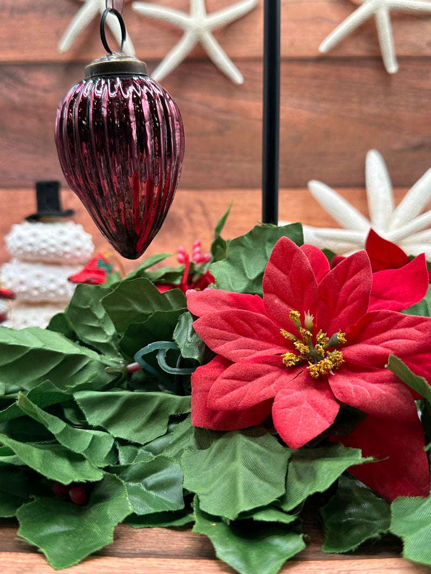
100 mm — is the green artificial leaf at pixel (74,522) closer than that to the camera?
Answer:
No.
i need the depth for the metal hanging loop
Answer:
369 mm.
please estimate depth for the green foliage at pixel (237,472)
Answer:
339 mm.
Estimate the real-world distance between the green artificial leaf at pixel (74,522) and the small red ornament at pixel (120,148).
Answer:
163 mm.
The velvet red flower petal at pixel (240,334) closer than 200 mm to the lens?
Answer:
No.
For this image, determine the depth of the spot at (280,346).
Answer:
366 mm.
